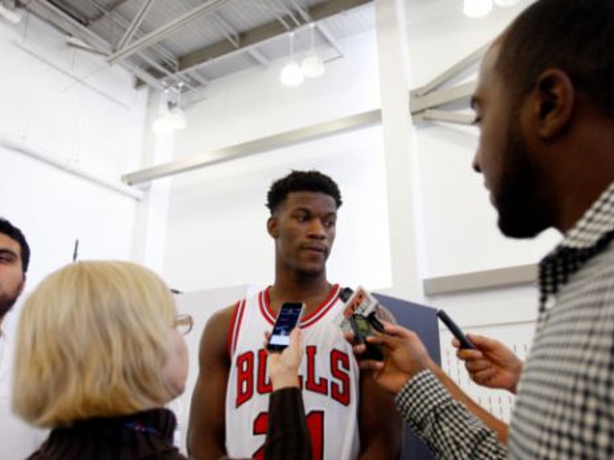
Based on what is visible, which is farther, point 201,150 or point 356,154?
point 201,150

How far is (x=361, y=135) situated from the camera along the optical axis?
5547 mm

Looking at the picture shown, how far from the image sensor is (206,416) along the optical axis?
1809 mm

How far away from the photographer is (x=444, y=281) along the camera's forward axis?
4413mm

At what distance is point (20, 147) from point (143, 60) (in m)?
2.14

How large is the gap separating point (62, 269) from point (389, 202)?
12.8ft

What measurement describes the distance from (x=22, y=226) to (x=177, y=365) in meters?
5.04

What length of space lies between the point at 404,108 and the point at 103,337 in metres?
4.44

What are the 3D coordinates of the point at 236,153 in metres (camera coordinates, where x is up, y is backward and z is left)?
(0.90, -6.14, 0.83)

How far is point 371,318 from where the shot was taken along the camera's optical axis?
5.08 feet

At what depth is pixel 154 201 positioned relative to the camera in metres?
6.78

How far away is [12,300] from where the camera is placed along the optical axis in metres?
2.22

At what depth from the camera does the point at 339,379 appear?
169 cm

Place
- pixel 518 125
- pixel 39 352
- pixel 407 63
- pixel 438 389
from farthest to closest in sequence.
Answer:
pixel 407 63
pixel 438 389
pixel 39 352
pixel 518 125

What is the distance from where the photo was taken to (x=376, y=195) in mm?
5308

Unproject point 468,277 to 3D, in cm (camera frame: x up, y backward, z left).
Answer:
(-40, -434, -136)

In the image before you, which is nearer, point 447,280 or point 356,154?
point 447,280

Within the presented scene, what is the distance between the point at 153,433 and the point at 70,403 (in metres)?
0.17

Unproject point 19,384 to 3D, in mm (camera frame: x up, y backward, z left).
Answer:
(-307, -1062, 571)

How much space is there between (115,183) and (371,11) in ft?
12.0

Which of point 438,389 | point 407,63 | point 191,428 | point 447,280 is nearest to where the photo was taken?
point 438,389

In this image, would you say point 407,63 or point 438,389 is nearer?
point 438,389

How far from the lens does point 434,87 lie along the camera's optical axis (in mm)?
4928
